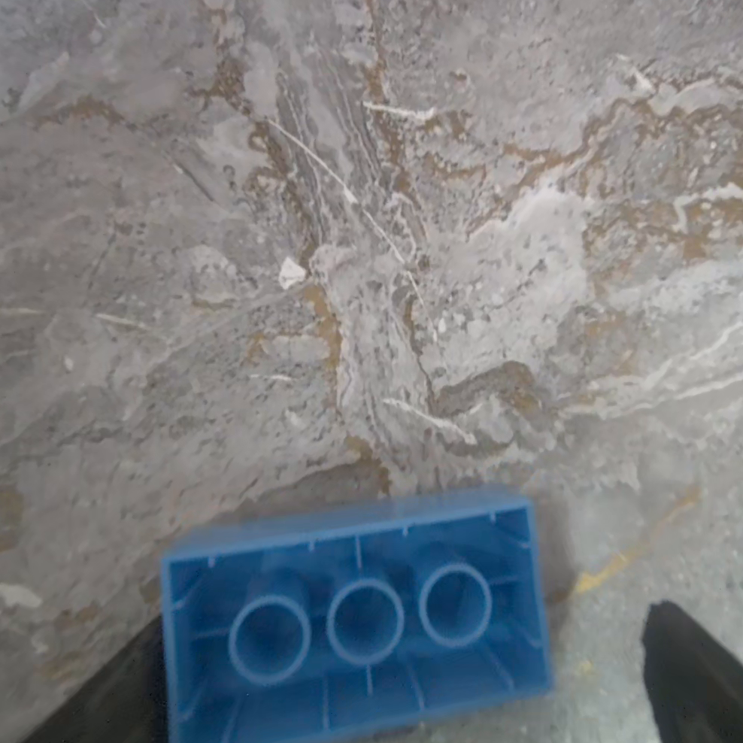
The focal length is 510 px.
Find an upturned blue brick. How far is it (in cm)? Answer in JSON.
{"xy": [356, 625], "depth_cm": 8.9}
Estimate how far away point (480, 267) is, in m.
0.118
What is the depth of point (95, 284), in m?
0.104
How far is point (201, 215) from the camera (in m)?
0.109
